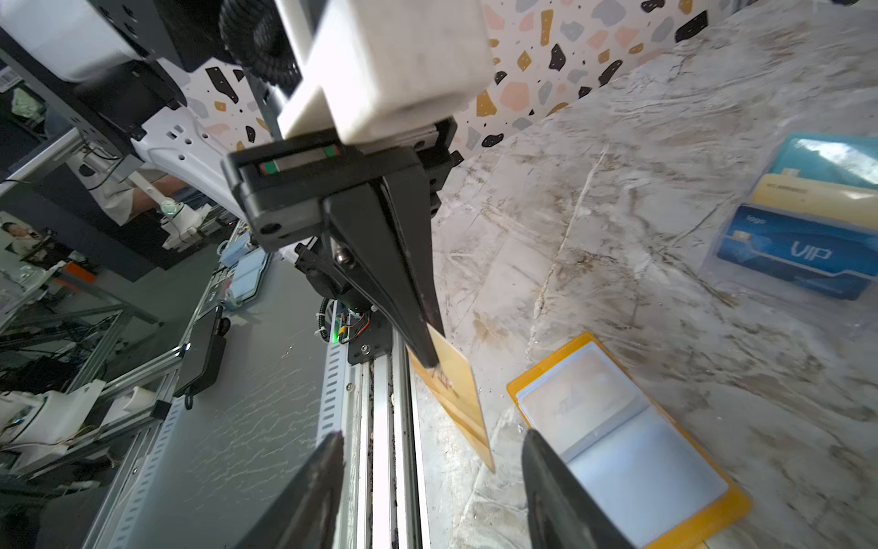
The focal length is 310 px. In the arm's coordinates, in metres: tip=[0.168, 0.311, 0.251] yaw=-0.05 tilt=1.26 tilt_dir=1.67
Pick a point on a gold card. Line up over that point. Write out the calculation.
Gold card: at (458, 399)
Going straight down, the gripper lands at: (549, 530)
Offset right in the image ≈ -0.001 m
Offset up in the image ≈ 0.027 m
Image right, in the arm's axes = (cos(yaw), sin(yaw)) = (cos(-0.05), sin(-0.05)) = (0.999, -0.050)
Image up, in the arm's axes = (-sin(yaw), cos(yaw)) = (0.050, 0.999)
Move = offset right × image right + offset up × image up = -0.001 × (0.999, -0.050) + 0.027 × (0.050, 0.999) = (0.000, 0.027) m
New position = tip + move = (0.168, 0.311) + (0.000, 0.027) = (0.168, 0.338) m
Distance to move = √(0.000² + 0.027²) = 0.027 m
Lined up before moving (within 0.02 m)? 0.027 ≥ 0.02, so no
